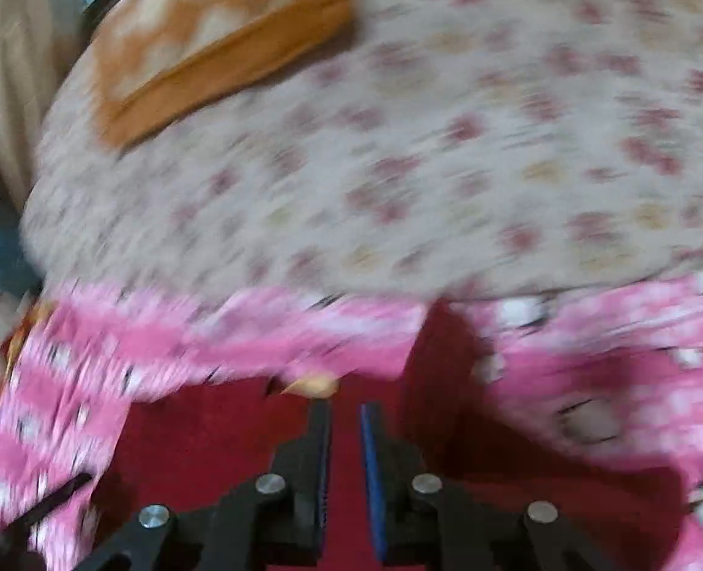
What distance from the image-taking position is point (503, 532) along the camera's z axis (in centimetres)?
5.9

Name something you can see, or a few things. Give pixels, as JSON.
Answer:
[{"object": "red garment", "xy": [246, 459]}]

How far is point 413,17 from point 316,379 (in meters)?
0.337

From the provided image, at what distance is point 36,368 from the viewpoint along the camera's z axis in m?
0.471

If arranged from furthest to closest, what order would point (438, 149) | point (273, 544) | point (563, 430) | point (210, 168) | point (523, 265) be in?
point (210, 168), point (438, 149), point (523, 265), point (563, 430), point (273, 544)

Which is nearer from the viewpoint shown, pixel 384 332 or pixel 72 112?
pixel 384 332

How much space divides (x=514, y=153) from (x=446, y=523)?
291 millimetres

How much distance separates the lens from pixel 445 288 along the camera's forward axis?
11.75 inches

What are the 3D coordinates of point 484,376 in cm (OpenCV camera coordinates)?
(10.8, 7.2, 28.5)

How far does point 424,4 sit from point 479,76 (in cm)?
8.1

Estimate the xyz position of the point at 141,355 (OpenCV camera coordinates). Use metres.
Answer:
(-0.315, 0.101, 0.494)

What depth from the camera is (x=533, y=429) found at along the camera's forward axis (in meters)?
0.240

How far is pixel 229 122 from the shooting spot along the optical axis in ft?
1.193

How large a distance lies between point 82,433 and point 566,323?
0.619 metres

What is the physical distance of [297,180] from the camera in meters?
0.363

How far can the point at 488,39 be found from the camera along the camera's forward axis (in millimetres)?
253

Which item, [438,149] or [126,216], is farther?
[126,216]

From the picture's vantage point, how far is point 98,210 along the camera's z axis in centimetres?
51.3
